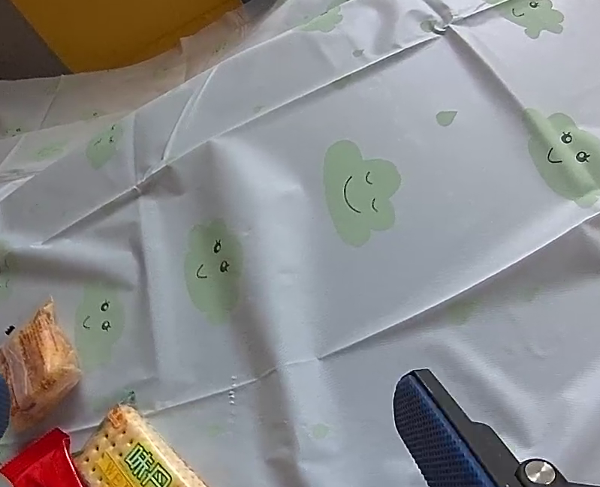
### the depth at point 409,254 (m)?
I'd estimate 0.229 m.

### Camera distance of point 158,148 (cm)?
Point 158,148 sits about 33.1 cm away.

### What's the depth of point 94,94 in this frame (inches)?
Looks like 27.1 in.

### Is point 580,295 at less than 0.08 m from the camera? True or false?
False

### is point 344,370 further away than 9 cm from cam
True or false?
True

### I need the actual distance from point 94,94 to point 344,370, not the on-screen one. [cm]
They're about 67.2 cm apart.

